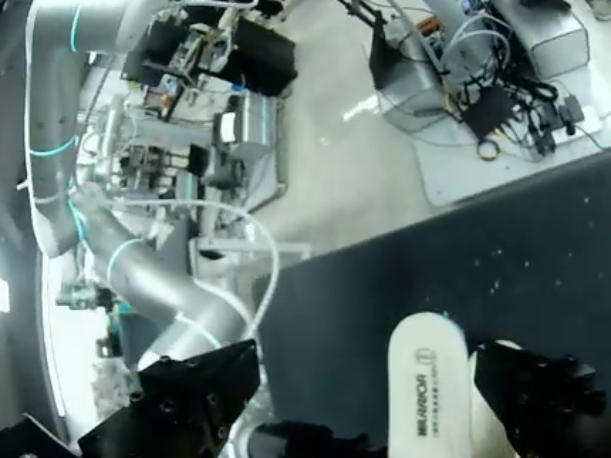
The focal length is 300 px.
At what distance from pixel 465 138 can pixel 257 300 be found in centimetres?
88.8

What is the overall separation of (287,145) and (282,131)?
0.533ft

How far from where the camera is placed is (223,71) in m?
1.869

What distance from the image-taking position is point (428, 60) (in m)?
0.872

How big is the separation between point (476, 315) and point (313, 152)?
1570 mm

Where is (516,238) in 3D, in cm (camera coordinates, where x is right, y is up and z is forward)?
(23.6, -0.8, 27.9)

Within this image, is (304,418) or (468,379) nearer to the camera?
(468,379)

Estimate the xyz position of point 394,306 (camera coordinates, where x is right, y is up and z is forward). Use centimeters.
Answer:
(12.4, -11.1, 40.4)

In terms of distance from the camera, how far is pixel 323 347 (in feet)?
1.682

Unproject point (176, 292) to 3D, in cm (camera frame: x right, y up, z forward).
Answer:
(-18.2, -8.3, 38.5)

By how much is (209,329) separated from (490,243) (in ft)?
1.185

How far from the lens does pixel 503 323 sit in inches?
11.00

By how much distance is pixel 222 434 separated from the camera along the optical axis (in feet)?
0.266

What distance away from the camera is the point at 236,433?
0.277m

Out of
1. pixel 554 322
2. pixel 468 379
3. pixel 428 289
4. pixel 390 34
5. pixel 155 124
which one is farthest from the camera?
pixel 155 124

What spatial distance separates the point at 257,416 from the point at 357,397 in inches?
8.02

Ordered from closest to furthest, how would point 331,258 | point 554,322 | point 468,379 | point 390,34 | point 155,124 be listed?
point 468,379
point 554,322
point 331,258
point 390,34
point 155,124

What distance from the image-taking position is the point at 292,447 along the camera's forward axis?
0.726 feet

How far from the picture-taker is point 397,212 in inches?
49.15

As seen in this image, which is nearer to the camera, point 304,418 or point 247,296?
point 304,418

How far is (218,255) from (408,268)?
1119 mm

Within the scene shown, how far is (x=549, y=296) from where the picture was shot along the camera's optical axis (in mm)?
241

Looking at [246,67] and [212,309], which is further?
[246,67]
